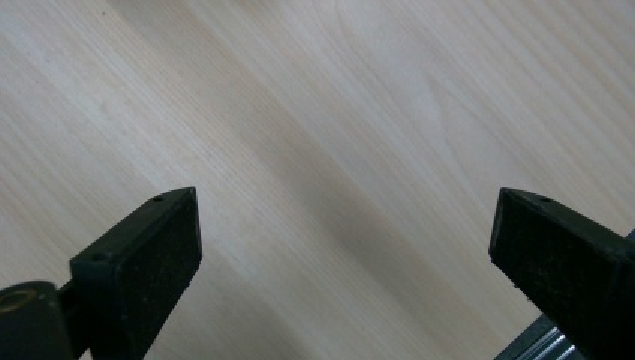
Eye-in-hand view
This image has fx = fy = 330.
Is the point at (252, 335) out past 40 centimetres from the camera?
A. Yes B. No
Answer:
B.
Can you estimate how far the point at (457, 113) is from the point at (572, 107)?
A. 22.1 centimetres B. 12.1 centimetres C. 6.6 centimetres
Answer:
C.
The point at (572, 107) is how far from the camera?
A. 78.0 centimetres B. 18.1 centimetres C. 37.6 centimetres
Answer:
B.
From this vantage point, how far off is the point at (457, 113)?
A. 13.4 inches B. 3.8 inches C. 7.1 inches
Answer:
C.
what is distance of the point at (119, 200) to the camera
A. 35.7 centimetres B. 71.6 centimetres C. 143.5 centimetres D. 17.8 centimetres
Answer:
D.
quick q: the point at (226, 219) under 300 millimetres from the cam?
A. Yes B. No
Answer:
A.
